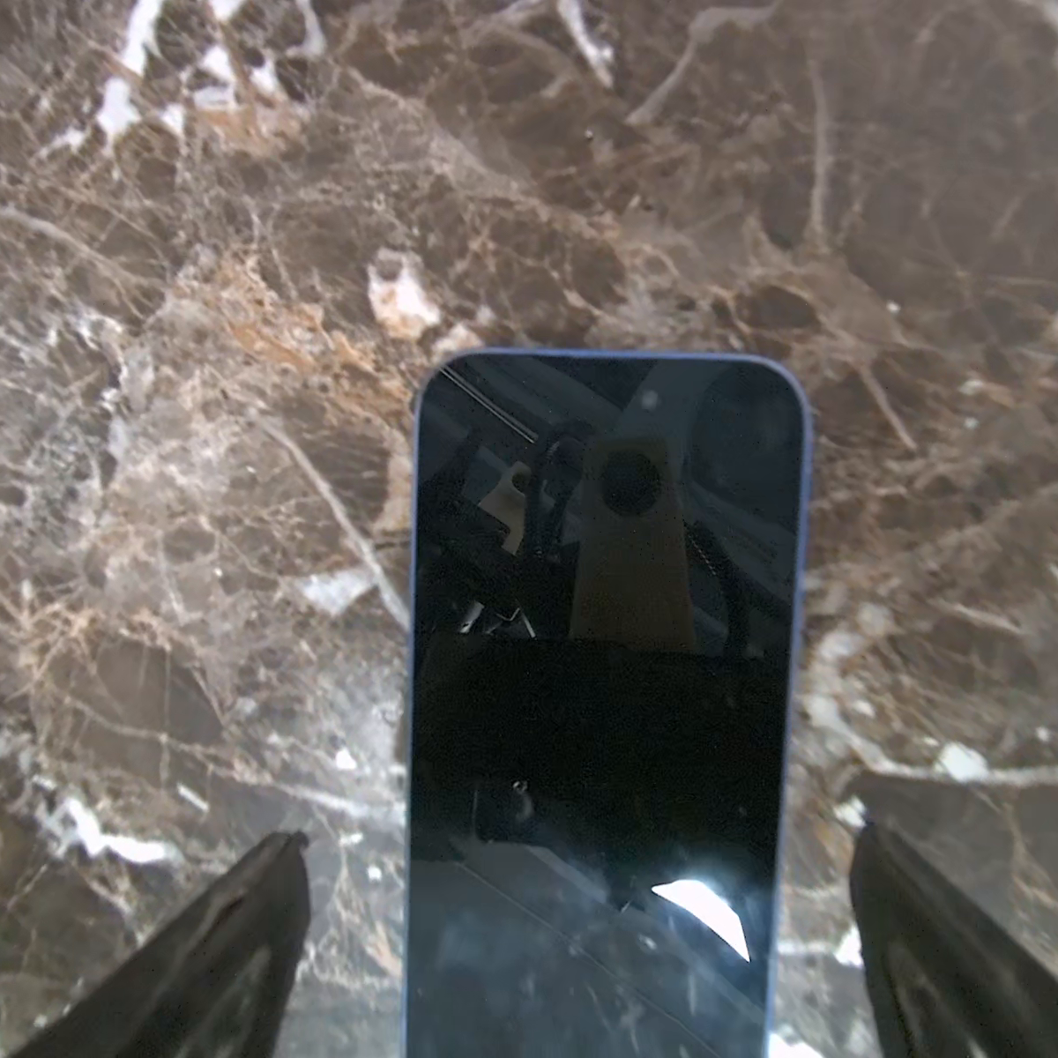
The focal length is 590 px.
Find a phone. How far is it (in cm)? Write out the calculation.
Position in the image: (612, 475)
Endpoints: (412, 703), (787, 710)
Apparent size = sqrt((787 - 412)^2 + (710 - 703)^2) = 375 px
Physical size ≈ 7.3 cm
Distance from the camera = focal length * physical size / apparent size = 590 * 7.3 / 375 = 11.5 cm
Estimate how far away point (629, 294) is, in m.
0.115
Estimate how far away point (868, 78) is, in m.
0.110
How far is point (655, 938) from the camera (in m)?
0.117
